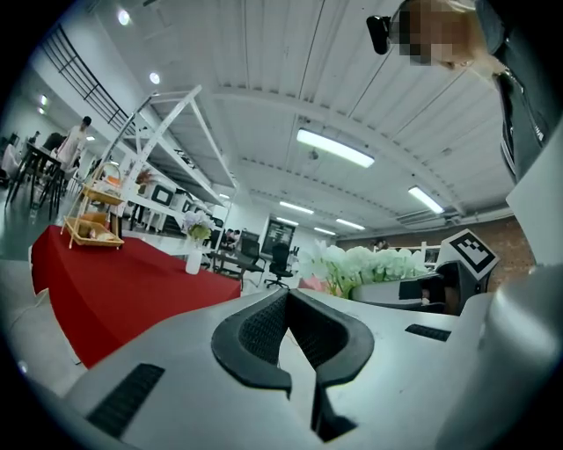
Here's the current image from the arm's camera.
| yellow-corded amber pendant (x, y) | can't see any yellow-corded amber pendant |
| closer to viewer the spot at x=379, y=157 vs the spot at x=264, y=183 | the spot at x=379, y=157 |
